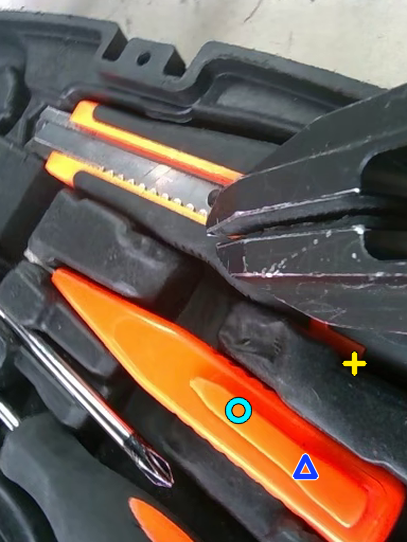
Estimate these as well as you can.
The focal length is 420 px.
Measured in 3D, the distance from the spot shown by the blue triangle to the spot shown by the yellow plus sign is 2.4 cm.
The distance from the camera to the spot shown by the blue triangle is 8.4 cm.
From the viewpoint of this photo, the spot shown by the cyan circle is 9.1 cm away.
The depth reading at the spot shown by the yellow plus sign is 8.8 cm.
